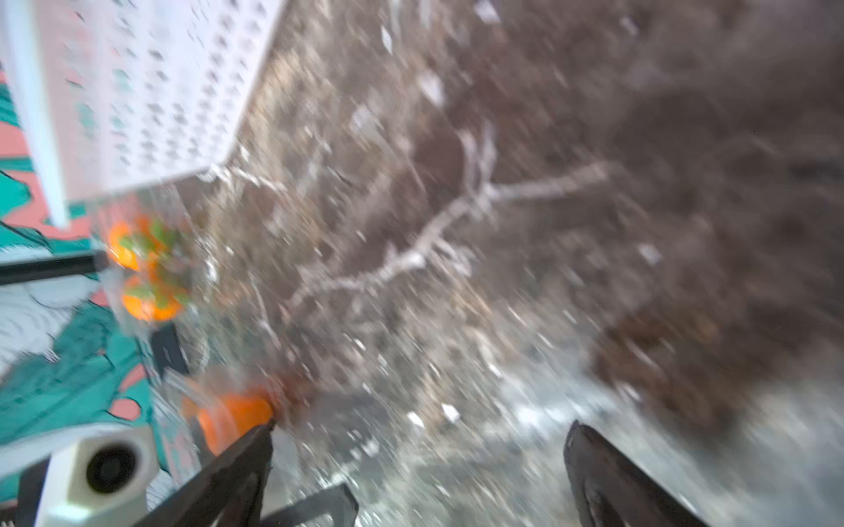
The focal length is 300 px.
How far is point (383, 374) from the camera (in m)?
0.186
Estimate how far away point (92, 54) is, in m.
0.127
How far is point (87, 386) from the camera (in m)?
0.535
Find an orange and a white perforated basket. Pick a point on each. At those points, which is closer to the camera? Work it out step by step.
Orange: at (150, 301), depth ≈ 33.9 cm
White perforated basket: at (133, 77), depth ≈ 14.6 cm
Depths: 14.6 < 33.9
Closer to the camera: white perforated basket
